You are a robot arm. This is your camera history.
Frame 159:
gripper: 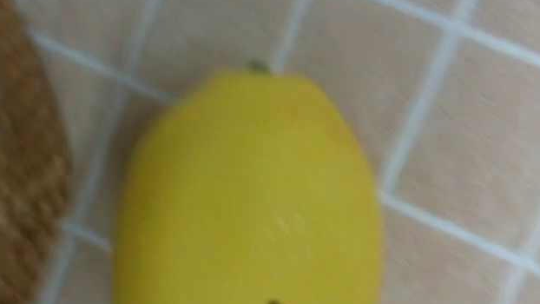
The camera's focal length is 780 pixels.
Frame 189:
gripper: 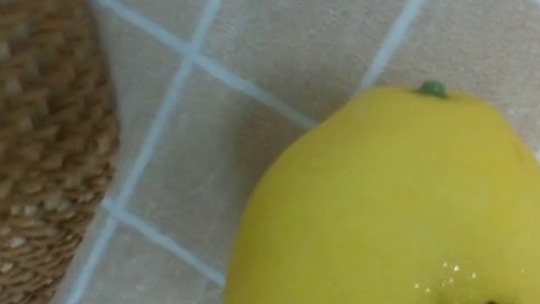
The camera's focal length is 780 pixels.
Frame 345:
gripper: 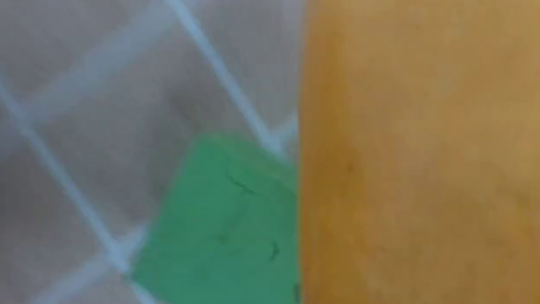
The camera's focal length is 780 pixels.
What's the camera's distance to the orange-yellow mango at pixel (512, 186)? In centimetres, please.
7.7
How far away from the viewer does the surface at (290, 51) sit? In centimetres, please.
19.1
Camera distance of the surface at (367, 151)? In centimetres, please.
8.4
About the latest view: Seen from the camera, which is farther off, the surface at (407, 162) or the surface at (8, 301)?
surface at (8, 301)
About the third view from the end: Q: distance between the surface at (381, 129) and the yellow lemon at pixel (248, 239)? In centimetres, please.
6.1
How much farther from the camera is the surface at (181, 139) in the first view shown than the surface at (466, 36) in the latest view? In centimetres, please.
9.3
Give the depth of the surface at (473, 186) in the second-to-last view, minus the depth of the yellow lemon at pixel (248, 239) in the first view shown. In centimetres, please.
-5.4
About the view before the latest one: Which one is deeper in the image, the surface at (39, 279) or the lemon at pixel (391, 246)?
surface at (39, 279)
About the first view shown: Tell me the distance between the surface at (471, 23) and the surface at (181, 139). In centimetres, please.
8.2
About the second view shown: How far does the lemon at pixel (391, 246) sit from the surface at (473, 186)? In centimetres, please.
1.4
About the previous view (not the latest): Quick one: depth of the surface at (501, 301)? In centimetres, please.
10.9
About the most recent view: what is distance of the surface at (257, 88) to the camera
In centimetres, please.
19.3
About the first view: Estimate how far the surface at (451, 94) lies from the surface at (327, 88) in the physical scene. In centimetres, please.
3.2
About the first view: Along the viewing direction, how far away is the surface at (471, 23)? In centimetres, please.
20.5
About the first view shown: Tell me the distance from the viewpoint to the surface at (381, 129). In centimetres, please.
21.0
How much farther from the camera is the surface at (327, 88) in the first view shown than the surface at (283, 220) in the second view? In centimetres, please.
9.6
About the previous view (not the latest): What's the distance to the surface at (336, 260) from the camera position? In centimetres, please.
11.1
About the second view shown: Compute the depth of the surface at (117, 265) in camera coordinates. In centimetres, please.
20.2
